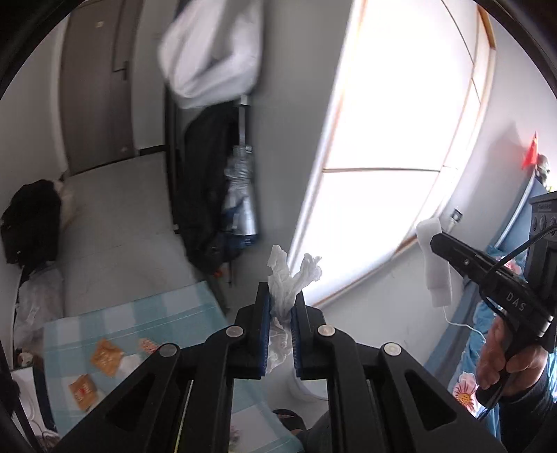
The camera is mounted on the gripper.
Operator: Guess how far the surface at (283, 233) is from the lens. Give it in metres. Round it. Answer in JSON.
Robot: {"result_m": 0.43}
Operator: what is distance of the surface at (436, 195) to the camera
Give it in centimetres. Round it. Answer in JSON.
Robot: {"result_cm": 94}
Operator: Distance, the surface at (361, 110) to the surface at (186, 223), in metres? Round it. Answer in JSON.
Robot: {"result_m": 0.44}
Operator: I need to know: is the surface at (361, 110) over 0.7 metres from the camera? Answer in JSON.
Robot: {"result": false}
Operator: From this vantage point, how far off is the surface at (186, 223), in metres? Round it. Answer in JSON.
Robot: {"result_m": 0.48}
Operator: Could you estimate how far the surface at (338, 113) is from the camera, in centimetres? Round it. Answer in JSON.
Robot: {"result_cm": 26}
